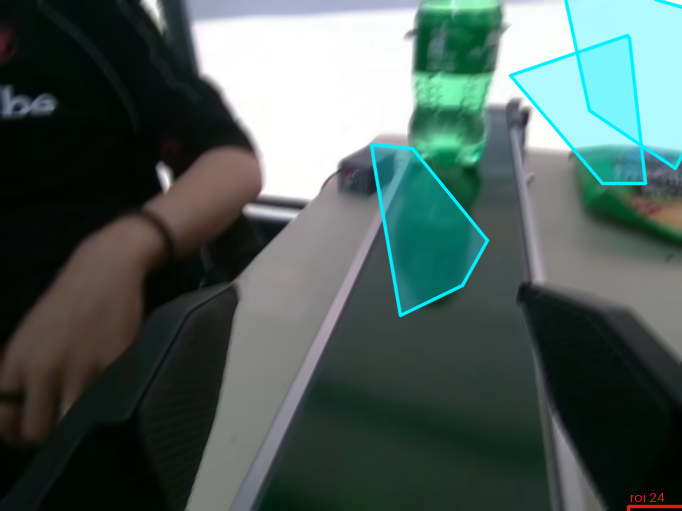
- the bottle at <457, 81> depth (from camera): 32 cm
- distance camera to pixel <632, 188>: 39 cm
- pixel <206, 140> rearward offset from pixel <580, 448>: 45 cm
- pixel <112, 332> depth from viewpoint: 32 cm
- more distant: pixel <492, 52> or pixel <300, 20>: Pixel <300, 20>
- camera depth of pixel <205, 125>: 53 cm
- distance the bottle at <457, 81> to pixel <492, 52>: 3 cm
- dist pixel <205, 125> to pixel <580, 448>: 54 cm
